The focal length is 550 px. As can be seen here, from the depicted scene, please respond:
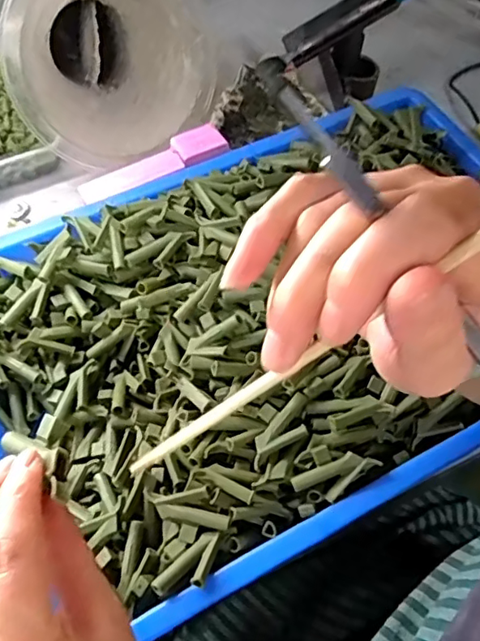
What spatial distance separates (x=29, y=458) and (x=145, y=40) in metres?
0.578

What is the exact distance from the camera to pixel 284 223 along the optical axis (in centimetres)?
18.3

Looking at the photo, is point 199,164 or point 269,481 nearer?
point 269,481

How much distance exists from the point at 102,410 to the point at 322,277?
13.87 inches

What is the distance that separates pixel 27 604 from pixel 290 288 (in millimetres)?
144

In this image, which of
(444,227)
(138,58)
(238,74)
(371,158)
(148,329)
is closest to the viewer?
(444,227)

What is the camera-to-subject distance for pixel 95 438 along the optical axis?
47.5cm

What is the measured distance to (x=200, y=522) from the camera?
0.385 metres

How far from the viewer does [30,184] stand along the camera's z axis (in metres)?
0.682

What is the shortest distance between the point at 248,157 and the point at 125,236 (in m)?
0.162

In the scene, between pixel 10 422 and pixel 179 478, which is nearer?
pixel 179 478

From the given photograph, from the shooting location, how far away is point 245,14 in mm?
833

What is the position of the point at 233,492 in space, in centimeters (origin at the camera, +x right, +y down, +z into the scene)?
(-0.5, 12.4, 39.2)

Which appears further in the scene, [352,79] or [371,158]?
[352,79]

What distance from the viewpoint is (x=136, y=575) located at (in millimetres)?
378

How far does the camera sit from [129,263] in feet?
1.628

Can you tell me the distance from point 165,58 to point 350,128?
0.237 metres

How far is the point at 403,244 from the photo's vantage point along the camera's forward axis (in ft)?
0.480

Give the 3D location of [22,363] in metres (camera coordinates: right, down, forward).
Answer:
(-0.186, 0.037, 0.485)

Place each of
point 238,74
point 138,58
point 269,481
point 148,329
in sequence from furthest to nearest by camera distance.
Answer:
1. point 238,74
2. point 138,58
3. point 148,329
4. point 269,481

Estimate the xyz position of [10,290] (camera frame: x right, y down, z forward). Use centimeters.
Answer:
(-20.1, -2.6, 50.2)

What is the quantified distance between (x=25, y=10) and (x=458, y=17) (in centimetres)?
61.3

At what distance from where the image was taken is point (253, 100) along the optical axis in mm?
743
